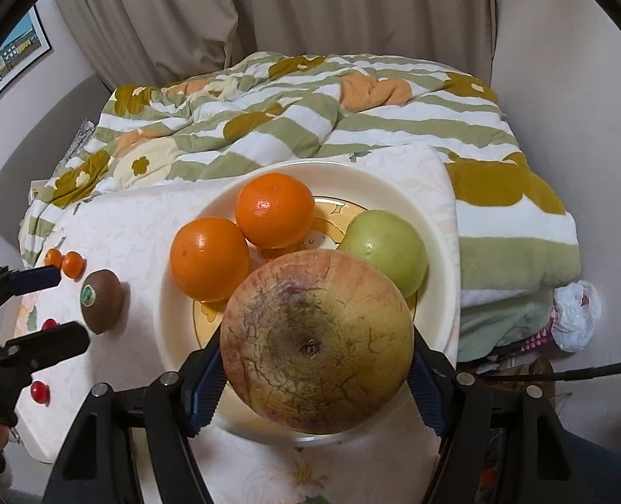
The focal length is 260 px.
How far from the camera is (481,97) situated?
57.7 cm

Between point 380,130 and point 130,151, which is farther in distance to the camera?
point 130,151

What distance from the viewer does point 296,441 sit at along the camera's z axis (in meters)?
0.105

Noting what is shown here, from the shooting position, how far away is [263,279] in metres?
0.086

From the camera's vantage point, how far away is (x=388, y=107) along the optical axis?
610 mm

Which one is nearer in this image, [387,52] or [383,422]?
[383,422]

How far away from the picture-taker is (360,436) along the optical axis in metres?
0.125

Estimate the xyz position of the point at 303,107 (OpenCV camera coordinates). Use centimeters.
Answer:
(-1.8, -35.1, 56.6)

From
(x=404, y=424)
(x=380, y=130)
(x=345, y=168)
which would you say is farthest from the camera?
(x=380, y=130)

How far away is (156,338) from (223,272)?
0.225 ft

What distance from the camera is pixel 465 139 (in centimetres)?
49.0

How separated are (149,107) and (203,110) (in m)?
0.306

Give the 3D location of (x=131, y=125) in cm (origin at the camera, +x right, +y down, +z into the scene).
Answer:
(-74.3, -53.1, 80.0)

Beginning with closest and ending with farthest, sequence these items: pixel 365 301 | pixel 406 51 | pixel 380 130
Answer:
pixel 365 301 → pixel 380 130 → pixel 406 51

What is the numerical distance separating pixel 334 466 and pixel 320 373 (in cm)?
10.4

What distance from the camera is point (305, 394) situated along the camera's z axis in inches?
2.80

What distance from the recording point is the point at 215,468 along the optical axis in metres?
0.125

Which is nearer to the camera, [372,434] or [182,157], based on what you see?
[372,434]

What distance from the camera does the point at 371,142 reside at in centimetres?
54.7

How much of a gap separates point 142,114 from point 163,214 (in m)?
0.906

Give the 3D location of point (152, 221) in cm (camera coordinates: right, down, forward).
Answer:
(-18.2, -3.6, 26.0)

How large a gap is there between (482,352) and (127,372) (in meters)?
0.586

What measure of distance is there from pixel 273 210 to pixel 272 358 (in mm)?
108
